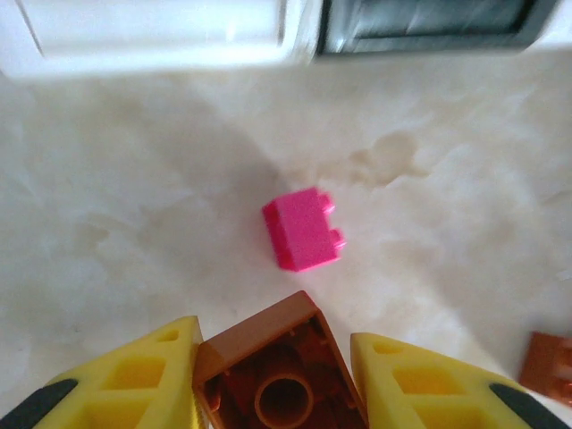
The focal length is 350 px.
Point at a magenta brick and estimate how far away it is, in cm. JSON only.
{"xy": [303, 229], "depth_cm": 14.1}
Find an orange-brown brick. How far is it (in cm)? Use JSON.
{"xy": [269, 385], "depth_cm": 8.3}
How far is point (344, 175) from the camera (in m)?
0.18
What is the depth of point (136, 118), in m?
0.16
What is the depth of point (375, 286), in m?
0.18
